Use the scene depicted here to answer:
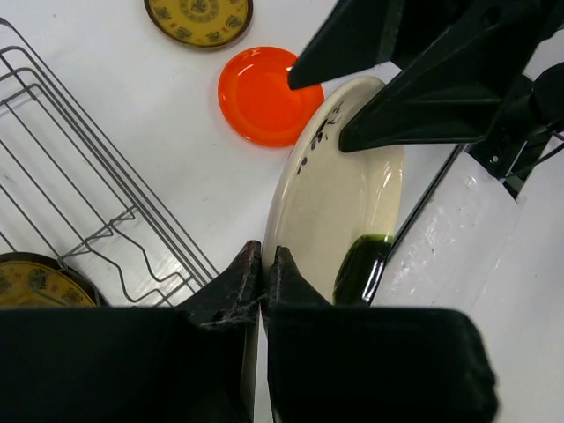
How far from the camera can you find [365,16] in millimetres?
208

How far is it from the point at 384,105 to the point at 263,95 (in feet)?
1.170

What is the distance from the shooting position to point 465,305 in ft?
1.691

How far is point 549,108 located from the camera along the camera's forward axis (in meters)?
0.481

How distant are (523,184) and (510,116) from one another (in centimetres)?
11.8

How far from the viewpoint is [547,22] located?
14.1 cm

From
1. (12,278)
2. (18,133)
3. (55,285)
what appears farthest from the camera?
(18,133)

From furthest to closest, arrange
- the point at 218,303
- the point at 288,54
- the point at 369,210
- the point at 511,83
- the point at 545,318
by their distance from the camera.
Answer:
the point at 545,318, the point at 288,54, the point at 369,210, the point at 511,83, the point at 218,303

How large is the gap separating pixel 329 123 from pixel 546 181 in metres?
0.615

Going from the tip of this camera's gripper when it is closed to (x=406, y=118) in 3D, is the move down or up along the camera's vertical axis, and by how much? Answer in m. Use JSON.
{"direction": "up", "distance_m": 0.066}

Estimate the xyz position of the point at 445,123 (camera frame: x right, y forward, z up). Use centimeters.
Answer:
(8.9, 18.6, 4.9)

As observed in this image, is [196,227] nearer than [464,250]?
Yes

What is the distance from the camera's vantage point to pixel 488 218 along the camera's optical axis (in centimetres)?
54.9

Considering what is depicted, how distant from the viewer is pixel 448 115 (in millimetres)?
184

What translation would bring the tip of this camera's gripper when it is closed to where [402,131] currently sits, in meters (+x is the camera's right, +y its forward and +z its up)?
(0.069, 0.032, 0.060)

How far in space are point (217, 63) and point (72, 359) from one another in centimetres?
51.9

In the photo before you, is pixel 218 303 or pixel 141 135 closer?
pixel 218 303

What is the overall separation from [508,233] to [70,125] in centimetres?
66.0

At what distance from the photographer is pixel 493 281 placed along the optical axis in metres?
0.537

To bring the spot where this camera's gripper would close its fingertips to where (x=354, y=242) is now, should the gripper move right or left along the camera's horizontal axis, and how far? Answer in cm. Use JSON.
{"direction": "right", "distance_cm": 5.3}

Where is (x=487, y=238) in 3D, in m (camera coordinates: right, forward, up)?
(0.326, 0.544, -0.037)

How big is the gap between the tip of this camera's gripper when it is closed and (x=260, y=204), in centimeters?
32.4

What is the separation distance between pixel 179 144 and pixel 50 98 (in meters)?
0.167

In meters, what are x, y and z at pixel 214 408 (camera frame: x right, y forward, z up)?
(-0.013, 0.066, -0.037)

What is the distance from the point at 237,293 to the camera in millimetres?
92

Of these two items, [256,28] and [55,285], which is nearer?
[55,285]

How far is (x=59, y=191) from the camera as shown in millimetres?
417
